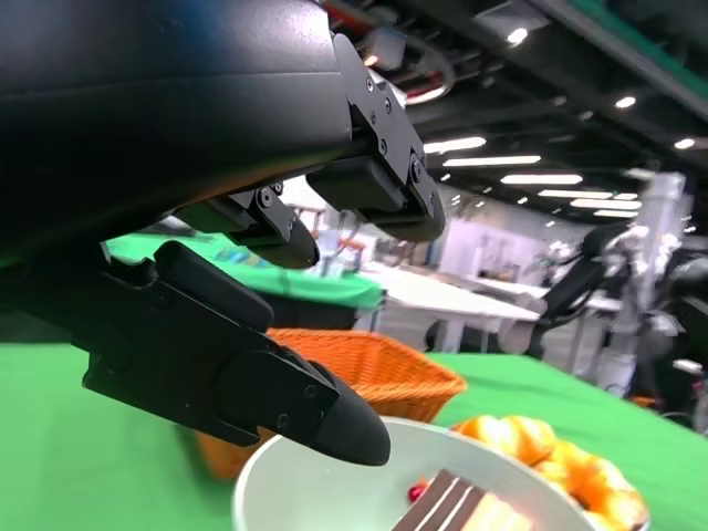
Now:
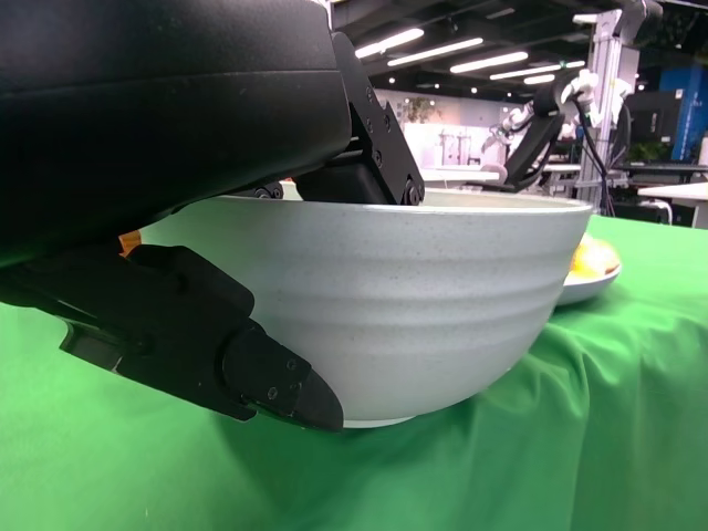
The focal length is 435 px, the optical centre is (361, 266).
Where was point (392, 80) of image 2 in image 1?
[445, 177]
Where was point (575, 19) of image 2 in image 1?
[631, 172]
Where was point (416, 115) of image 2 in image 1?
[463, 212]
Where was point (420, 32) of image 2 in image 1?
[482, 141]
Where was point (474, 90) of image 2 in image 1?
[522, 201]
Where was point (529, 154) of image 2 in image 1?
[570, 294]
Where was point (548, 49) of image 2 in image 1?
[602, 177]
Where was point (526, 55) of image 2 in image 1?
[579, 179]
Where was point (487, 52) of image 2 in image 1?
[542, 169]
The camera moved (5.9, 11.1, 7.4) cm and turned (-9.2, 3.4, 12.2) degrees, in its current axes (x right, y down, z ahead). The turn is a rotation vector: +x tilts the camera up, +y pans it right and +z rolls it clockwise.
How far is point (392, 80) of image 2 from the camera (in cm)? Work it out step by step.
In image 1: (445, 177)
Lens distortion: small
With the camera's turn undone = (445, 177) rotated by (9.2, -3.4, -12.2) degrees = (393, 89)
Parallax in y = 89 - 80 = 9 px, too small to triangulate
Depth by eye ≈ 578.1 cm
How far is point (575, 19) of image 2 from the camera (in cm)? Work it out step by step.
In image 1: (631, 172)
Lens distortion: small
With the camera's turn undone = (631, 172) rotated by (9.2, -3.4, -12.2) degrees = (578, 46)
Parallax in y = 46 - 19 = 27 px
Pixels from centre = 46 - 266 = -220 px
Depth = (focal length · move down - pixels from centre · move ahead) / parallax = (435 · 11.1 - (-220) · 7.4) / 27 = (4828.5 - (-1628)) / 27 = 6456.5 / 27 = 239.1 cm
